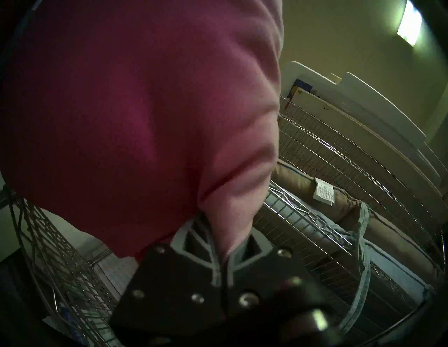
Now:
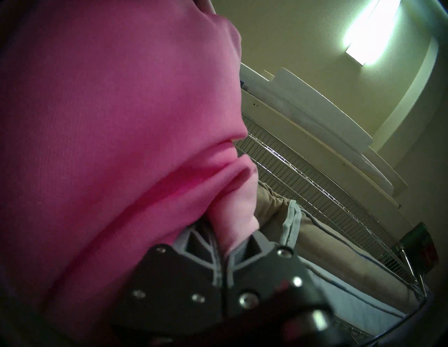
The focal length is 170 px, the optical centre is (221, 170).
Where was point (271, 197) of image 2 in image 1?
[348, 200]
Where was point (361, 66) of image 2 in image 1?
[412, 47]
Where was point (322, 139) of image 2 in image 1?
[386, 136]
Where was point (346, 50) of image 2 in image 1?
[397, 31]
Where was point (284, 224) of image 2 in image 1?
[359, 221]
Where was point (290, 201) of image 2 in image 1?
[362, 203]
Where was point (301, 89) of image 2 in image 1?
[366, 92]
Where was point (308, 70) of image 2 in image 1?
[365, 51]
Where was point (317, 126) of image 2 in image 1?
[380, 125]
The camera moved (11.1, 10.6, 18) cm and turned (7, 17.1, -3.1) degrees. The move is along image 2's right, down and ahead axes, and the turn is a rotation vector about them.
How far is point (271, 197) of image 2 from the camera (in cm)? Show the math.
In image 1: (348, 200)
Lens distortion: too large to triangulate
Estimated depth ≈ 32.0 cm
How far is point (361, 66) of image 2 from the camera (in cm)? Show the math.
In image 1: (412, 47)
Lens distortion: too large to triangulate
Estimated depth ≈ 131.4 cm
